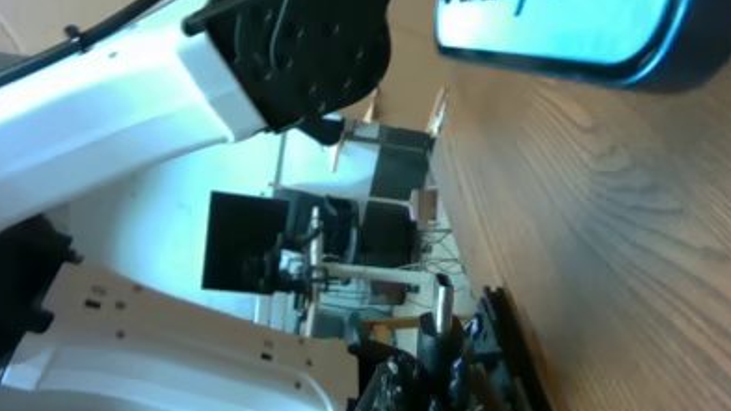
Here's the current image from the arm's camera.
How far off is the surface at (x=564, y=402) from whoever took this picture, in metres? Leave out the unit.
0.44
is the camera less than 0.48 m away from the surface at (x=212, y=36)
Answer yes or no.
yes
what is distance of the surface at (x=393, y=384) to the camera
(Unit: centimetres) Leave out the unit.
8
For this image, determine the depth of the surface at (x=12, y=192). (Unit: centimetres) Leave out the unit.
29
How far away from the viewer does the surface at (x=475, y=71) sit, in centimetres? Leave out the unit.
77
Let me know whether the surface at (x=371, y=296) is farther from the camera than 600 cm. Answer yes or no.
no
